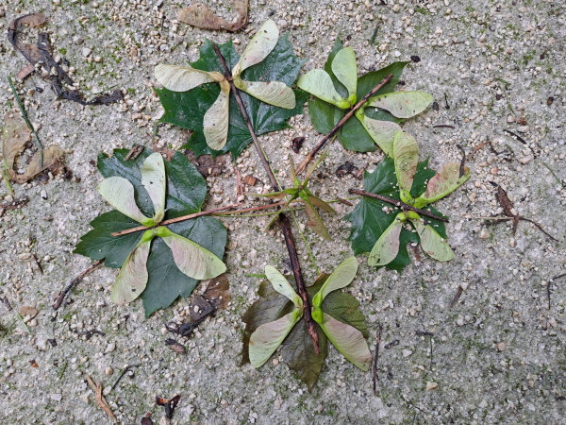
### Please check if the dark green maple leaf at <160, 253>'s width goes beyond 7 in. Return a boolean.
false

### What's the distance from my viewpoint to the dark green maple leaf at <160, 253>?
roughly 8.7 in

